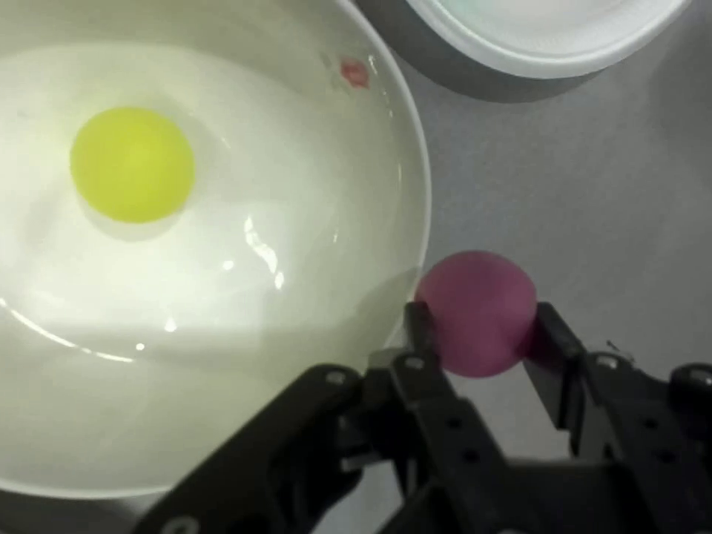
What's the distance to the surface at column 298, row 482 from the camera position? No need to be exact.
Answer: roughly 101 mm
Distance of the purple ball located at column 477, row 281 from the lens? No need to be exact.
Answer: roughly 161 mm
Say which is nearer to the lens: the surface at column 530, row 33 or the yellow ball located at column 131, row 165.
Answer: the yellow ball located at column 131, row 165
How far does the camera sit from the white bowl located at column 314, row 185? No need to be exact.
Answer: roughly 225 mm
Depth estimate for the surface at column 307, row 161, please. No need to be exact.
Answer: roughly 221 mm
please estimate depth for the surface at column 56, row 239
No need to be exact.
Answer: roughly 205 mm
